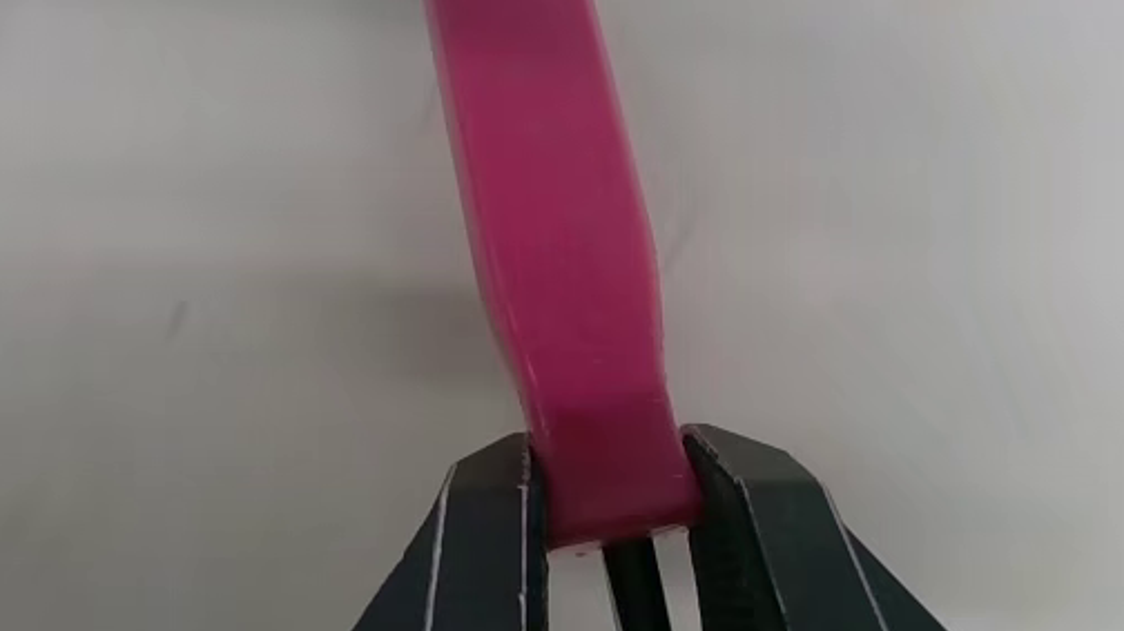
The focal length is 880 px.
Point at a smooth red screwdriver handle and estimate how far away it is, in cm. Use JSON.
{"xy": [563, 253], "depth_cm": 9.5}
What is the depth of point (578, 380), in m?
0.09
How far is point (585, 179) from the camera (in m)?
0.10
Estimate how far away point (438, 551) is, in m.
0.07
